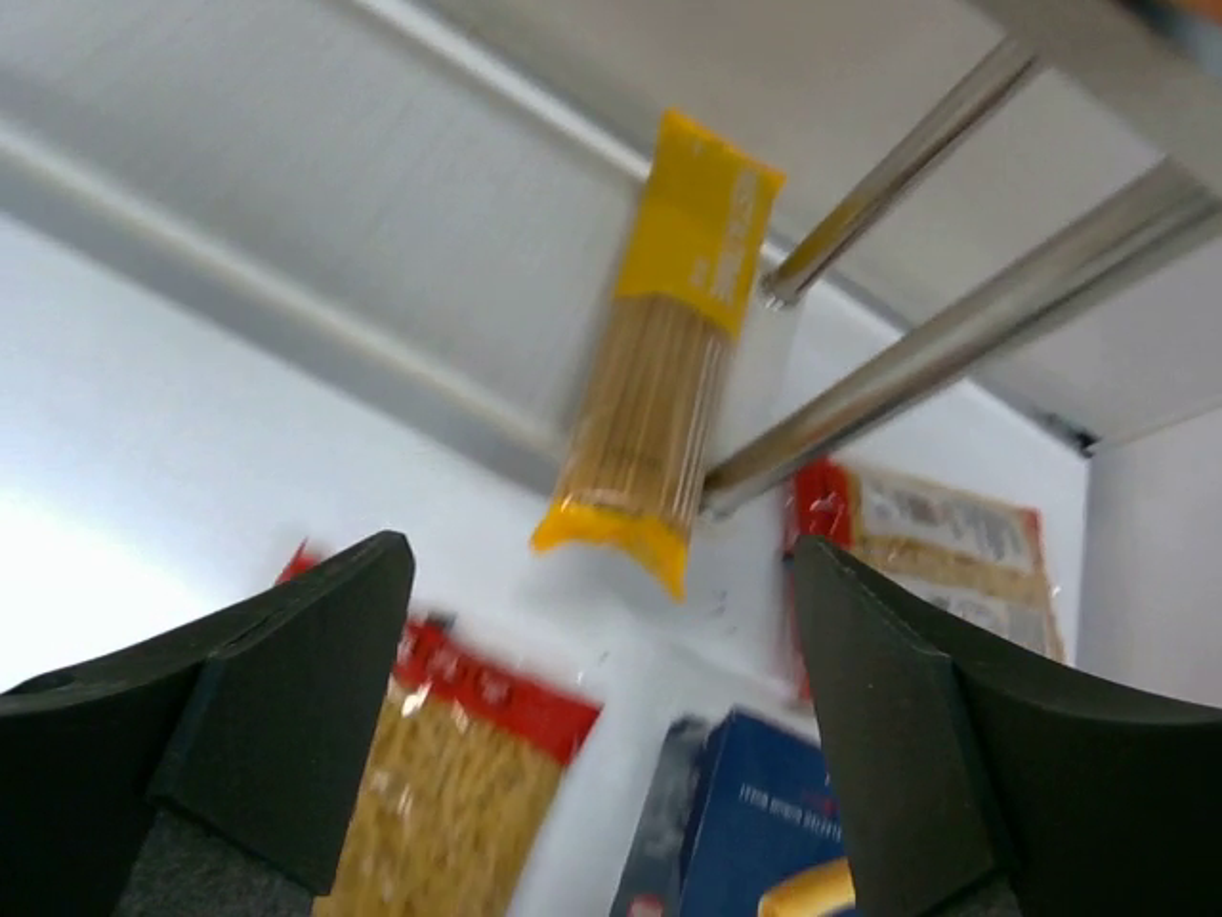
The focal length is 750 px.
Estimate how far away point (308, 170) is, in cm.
38.2
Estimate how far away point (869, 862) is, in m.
0.104
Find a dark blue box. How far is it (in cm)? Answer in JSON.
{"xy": [757, 824], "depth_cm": 35.1}
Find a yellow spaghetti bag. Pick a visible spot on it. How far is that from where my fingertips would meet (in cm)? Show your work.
Where the fingertips would meet: pixel (598, 549), depth: about 14.9 cm
Yellow spaghetti bag: pixel (657, 384), depth: about 38.1 cm
Ahead = object depth - fingertip depth = 38.1 - 14.9 = 23.2 cm
Right of the fingertips: about 2.1 cm
Down from the fingertips: about -5.4 cm
Distance = sqrt(ahead^2 + right^2 + down^2) = sqrt(23.2^2 + 2.1^2 + (-5.4)^2) = 23.9 cm
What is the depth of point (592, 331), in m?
0.416
